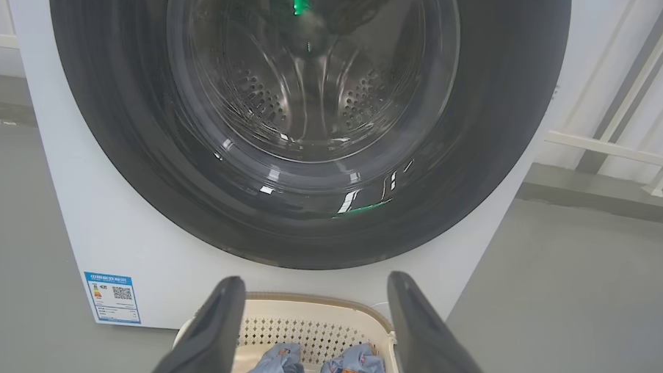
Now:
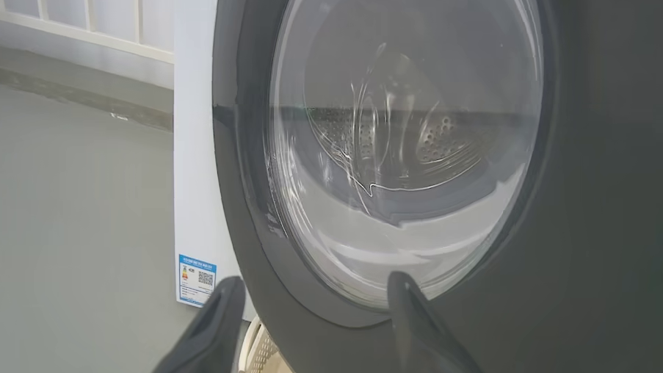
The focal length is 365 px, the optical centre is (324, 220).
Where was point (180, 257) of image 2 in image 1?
[86, 274]
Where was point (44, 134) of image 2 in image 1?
out of view
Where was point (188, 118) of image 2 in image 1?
[54, 112]
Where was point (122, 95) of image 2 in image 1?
[5, 97]
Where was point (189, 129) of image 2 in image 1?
[58, 125]
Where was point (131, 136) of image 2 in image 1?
[24, 143]
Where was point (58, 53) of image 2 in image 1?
out of view
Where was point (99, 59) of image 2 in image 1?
out of view
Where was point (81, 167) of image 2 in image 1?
out of view
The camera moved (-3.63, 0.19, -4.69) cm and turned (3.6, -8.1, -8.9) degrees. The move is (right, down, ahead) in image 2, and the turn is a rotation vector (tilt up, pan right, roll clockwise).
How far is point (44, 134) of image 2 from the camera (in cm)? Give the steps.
Same point in image 1: out of view, so can't triangulate
Estimated depth: about 109.3 cm
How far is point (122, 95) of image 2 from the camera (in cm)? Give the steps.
Same point in image 1: (5, 97)
Lens distortion: too large to triangulate
Estimated depth: about 132.0 cm
